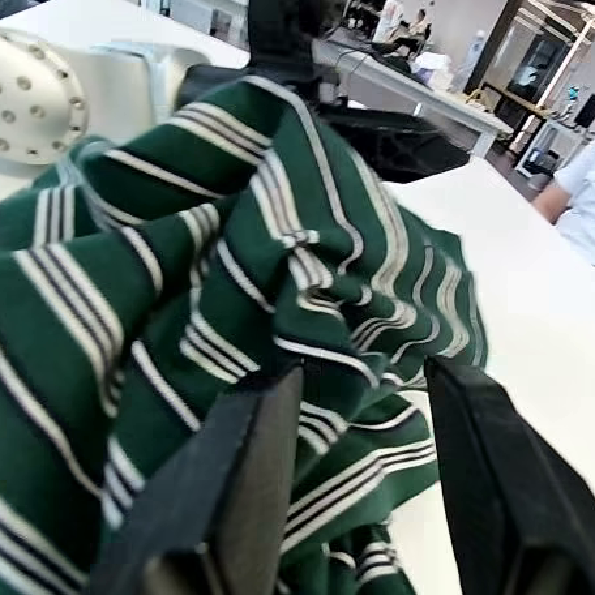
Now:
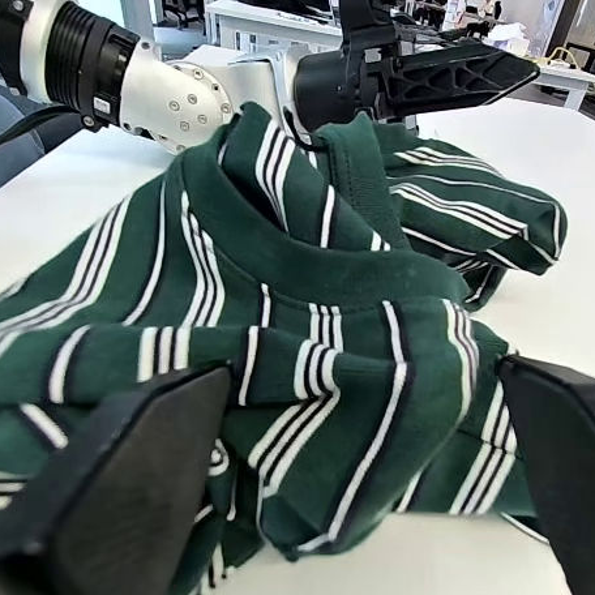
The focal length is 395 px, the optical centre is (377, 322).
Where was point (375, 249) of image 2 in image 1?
moved
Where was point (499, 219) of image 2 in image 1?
moved
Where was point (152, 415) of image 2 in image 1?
on the gripper
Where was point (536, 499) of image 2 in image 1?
on the gripper
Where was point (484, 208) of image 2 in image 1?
moved
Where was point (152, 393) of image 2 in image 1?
on the gripper
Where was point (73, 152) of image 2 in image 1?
out of view
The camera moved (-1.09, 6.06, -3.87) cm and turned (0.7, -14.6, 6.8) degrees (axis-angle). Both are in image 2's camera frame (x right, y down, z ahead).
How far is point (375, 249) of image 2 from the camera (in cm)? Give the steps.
Match in image 1: it moved, so can't triangulate
Estimated depth ≈ 12.4 cm
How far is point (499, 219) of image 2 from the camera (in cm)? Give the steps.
Match in image 1: it moved, so can't triangulate
Estimated depth ≈ 18.0 cm
